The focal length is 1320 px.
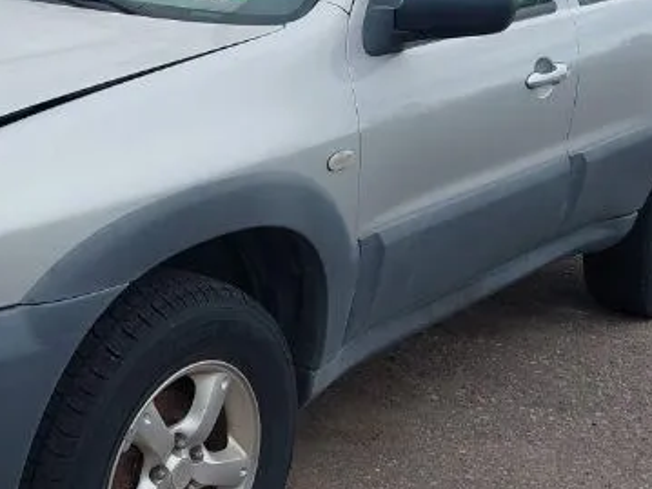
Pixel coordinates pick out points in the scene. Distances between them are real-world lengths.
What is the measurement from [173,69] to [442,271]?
3.83ft

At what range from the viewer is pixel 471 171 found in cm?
351

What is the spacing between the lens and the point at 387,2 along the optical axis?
10.4 feet

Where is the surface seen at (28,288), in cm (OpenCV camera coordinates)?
(-50, 8, 221)

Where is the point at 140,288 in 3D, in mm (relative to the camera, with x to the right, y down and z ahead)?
(-355, 84, 2525)

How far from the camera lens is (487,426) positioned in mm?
4050

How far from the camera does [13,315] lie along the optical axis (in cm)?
220

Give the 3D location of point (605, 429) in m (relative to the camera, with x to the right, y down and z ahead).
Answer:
(0.82, 0.55, 4.10)

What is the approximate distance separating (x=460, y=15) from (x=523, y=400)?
65.5 inches

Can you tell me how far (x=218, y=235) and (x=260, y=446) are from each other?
536mm

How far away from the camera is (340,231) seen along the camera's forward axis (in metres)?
3.01

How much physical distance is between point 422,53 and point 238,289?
2.74 feet

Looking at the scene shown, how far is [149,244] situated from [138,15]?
2.57 feet

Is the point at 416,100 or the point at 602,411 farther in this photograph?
the point at 602,411

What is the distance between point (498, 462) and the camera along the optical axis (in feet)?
12.5

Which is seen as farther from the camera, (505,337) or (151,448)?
(505,337)

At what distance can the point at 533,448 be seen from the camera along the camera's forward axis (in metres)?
3.93

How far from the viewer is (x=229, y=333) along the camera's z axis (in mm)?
2673

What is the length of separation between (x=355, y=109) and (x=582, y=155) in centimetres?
127

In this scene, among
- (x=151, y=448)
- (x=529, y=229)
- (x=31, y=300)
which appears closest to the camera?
(x=31, y=300)

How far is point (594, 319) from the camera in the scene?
16.7 ft

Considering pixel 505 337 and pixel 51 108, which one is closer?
pixel 51 108

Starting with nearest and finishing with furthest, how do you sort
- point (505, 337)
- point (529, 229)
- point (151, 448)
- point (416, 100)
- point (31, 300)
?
point (31, 300), point (151, 448), point (416, 100), point (529, 229), point (505, 337)
